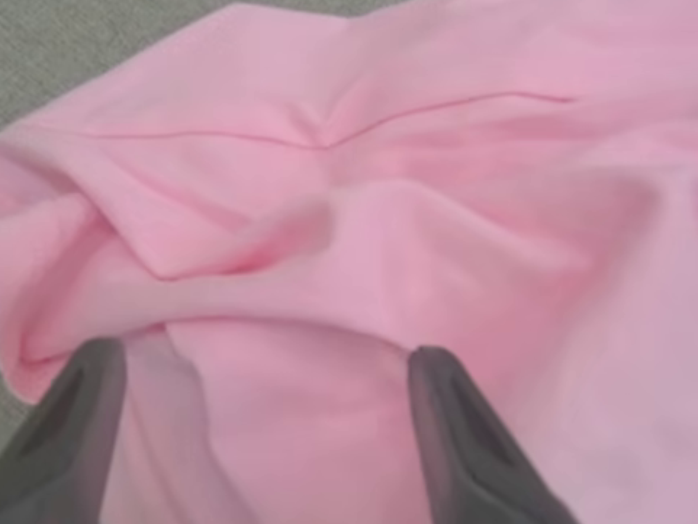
Prompt: Pixel (453,198) closer than pixel (536,414)?
Response: No.

Prompt: Checking: how far is pixel (254,15) from pixel (221,365) in cm? Just the number.
Response: 10.5

Prompt: What is the distance between the camera and pixel (254,15) in cm? Just the number.
Response: 18.8

Prompt: How far away from the viewer does pixel (424,51) sit in cm? Just the number.
Response: 16.4

Prompt: What's the camera's distance to pixel (576,161) in cm? Just the number.
Response: 14.3

Prompt: How far apart are pixel (576,161) and pixel (453,198) in real space, point to point in cm? Just the number.
Response: 2.3

Prompt: what's the real distance pixel (536,414) to pixel (77,311)
(in cm) Just the number.
Response: 8.9

Prompt: Pixel (77,311) — depth in cm? Just the number.
Response: 14.1

